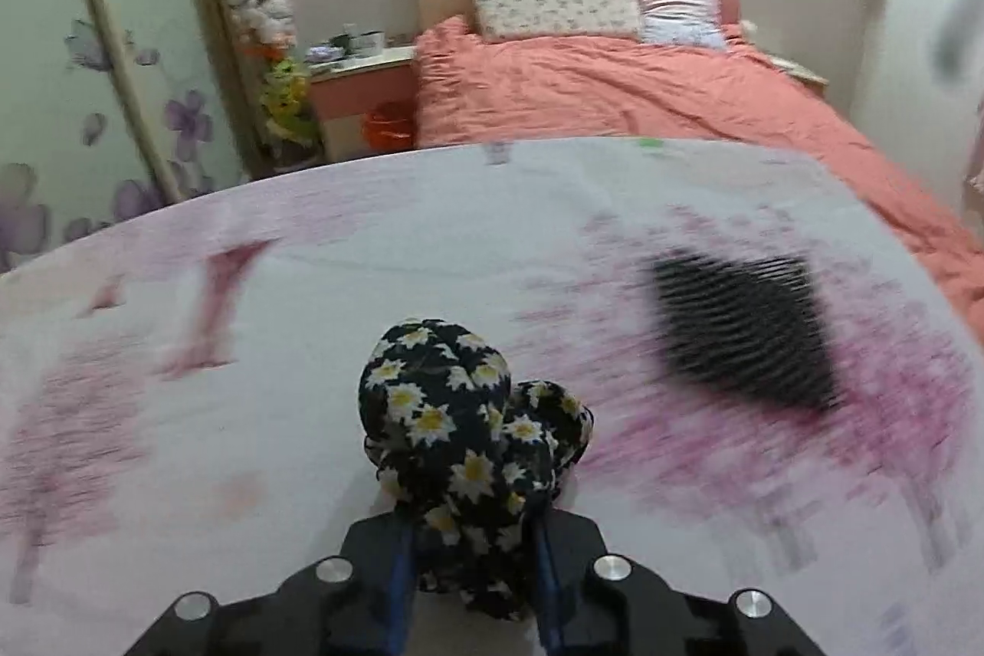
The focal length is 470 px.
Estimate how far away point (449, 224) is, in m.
0.23
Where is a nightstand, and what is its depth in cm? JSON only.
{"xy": [806, 77], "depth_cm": 148.5}
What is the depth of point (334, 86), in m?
1.49
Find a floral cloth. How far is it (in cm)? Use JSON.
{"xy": [470, 451], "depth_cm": 9.3}
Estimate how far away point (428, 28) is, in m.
1.55
